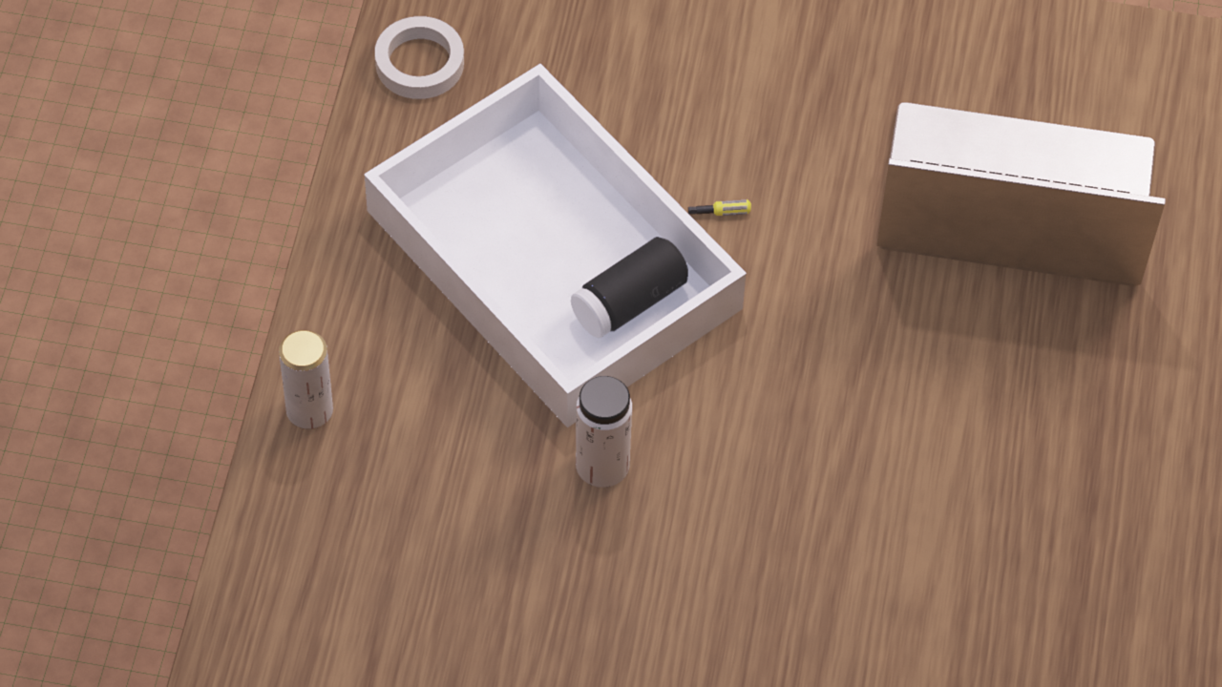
How much distance separates the camera from the jar at (629,287) (meters)? Roughly is fine. -> About 3.9 metres
Find the distance between the spot at (1088,249) and the camera. Report lengths in meters. Roughly is fine. -> About 3.9 metres
What's the 3D distance the spot at (627,233) to the screwdriver at (723,208) (meters)? Roughly is fine. -> About 0.1 metres
Guess how far the spot at (1084,242) is from the lens. Report lengths in meters. Roughly is fine. -> About 3.9 metres
Work out how far the screwdriver at (723,208) is from the camera's viewpoint. Report lengths in meters. Roughly is fine. -> About 4.0 metres
What depth does the camera see the spot at (525,69) at (meters)? Roughly is fine. -> About 4.1 metres
Report the depth value at the spot at (627,233). Report lengths in meters. Roughly is fine. -> About 4.0 metres
